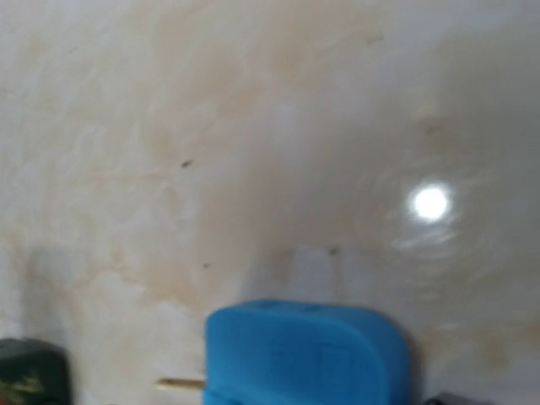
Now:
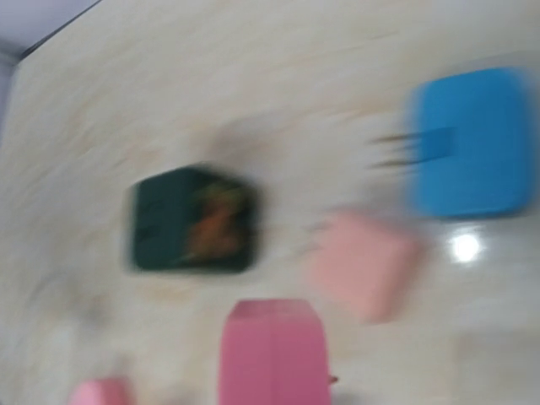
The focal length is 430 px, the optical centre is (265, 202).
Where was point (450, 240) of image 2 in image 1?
out of view
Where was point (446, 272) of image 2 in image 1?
out of view
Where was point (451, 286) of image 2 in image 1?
out of view
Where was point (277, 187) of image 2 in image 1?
[86, 363]
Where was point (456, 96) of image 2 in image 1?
[271, 354]
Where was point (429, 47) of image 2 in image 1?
[256, 202]
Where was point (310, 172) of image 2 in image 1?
[116, 359]
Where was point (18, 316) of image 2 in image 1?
out of view
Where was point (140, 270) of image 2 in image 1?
out of view
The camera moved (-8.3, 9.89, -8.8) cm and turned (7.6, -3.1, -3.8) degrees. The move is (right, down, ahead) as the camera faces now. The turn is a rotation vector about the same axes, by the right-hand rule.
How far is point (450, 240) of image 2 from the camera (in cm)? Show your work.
Match in image 1: out of view, so can't triangulate
Depth ≈ 19.0 cm
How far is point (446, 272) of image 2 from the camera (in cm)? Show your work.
Match in image 1: out of view, so can't triangulate
Depth ≈ 18.8 cm
